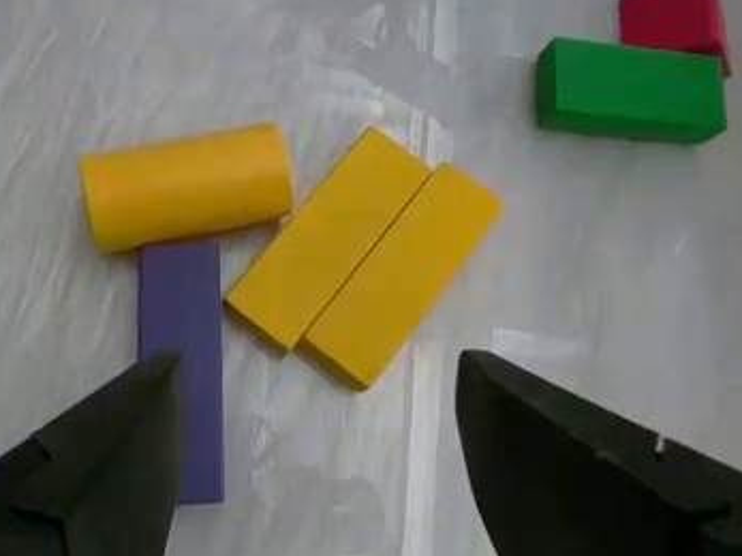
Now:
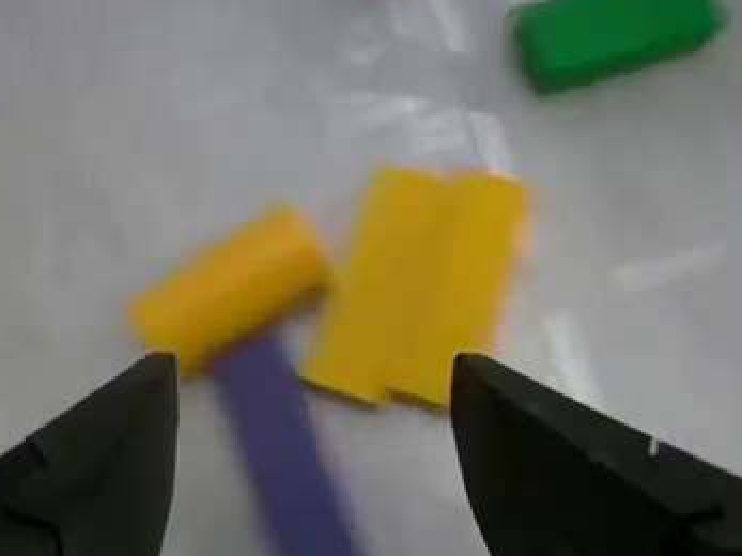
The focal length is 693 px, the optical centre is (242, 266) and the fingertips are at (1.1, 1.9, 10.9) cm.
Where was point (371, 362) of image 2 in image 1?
[298, 310]
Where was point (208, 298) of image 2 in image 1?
[167, 187]
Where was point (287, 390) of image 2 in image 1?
[209, 305]
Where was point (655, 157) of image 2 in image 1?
[618, 224]
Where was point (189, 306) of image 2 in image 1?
[144, 188]
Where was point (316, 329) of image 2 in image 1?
[255, 258]
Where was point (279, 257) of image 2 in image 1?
[251, 175]
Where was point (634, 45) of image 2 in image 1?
[640, 116]
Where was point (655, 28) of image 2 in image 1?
[665, 109]
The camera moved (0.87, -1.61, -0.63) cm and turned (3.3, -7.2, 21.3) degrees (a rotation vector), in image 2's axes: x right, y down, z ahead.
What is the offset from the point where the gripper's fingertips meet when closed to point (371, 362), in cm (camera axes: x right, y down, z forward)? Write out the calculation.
Same point in image 1: (298, 310)
Lens distortion: small
Corrected for the turn = (298, 310) rotated by (-3.3, 7.2, -21.3) degrees = (406, 310)
Parallax in y = 310 - 362 = -52 px
Pixels from centre = 310 - 266 = 44 px
Depth = (focal length * move down - pixels from centre * move ahead) / parallax = (693 * (-1.61) - 44 * (-0.63)) / (-52) = (-1115.73 - (-27.72)) / (-52) = -1088.01 / (-52) = 20.9 cm
Right of the camera = (x - centre x) * depth / focal length = (371 - 242) * 20.9 / 693 = 3.9 cm
Down from the camera = (y - centre y) * depth / focal length = (362 - 266) * 20.9 / 693 = 2.9 cm
Offset = (right, down, depth) - fingertips = (3.9, 2.9, 20.9) - (1.1, 1.9, 10.9) = (2.8, 1.0, 10.0) cm
Between the fingers? no
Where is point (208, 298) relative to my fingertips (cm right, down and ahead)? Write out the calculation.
Same point in image 1: (167, 187)
Lens distortion: small
Corrected for the turn = (167, 187) rotated by (-3.3, 7.2, -21.3) degrees = (237, 243)
Parallax in y = 243 - 298 = -55 px
Pixels from centre = 243 - 266 = -23 px
Depth = (focal length * move down - pixels from centre * move ahead) / parallax = (693 * (-1.61) - (-23) * (-0.63)) / (-55) = (-1115.73 - 14.49) / (-55) = -1130.22 / (-55) = 20.5 cm
Right of the camera = (x - centre x) * depth / focal length = (208 - 242) * 20.5 / 693 = -1.0 cm
Down from the camera = (y - centre y) * depth / focal length = (298 - 266) * 20.5 / 693 = 0.9 cm
Offset = (right, down, depth) - fingertips = (-1.0, 0.9, 20.5) - (1.1, 1.9, 10.9) = (-2.1, -1.0, 9.6) cm
Between the fingers? no
